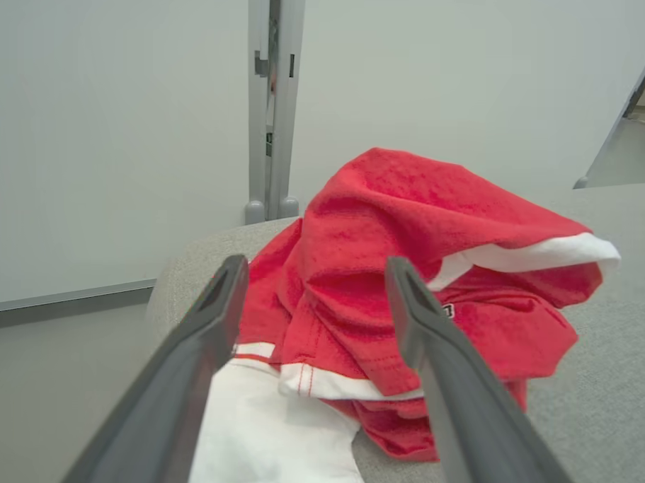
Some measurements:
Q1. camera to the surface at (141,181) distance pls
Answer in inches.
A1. 22.7 in

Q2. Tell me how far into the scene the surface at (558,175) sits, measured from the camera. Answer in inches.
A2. 40.2 in

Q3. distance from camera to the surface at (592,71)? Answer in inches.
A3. 33.1 in

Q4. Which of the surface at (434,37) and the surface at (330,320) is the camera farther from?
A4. the surface at (434,37)

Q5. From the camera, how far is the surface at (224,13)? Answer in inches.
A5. 19.3 in

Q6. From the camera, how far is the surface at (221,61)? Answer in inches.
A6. 20.7 in

